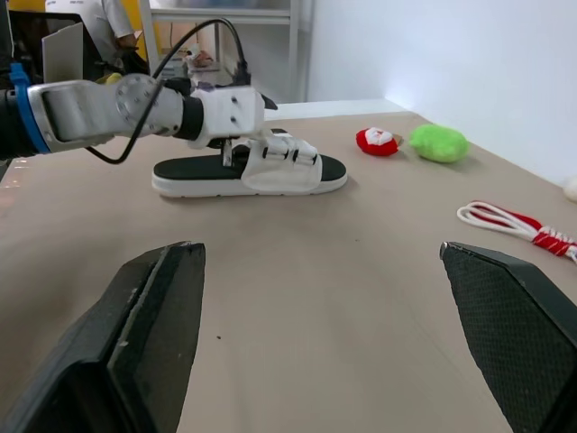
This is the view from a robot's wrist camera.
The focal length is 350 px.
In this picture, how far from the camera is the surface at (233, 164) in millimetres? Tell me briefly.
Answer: Approximately 439 mm.
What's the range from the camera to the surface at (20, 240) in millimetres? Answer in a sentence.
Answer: It's 350 mm away.
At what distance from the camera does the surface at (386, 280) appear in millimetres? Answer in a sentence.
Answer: The depth is 339 mm.
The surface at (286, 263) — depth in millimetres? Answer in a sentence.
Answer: It's roughly 350 mm from the lens.
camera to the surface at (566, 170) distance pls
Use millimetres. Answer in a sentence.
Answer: It's about 541 mm away.
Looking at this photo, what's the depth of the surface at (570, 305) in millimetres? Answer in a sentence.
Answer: It's 64 mm away.
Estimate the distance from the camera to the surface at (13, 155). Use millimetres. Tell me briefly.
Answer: Depth: 313 mm.
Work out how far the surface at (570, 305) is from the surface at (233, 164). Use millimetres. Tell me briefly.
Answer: Just about 402 mm.
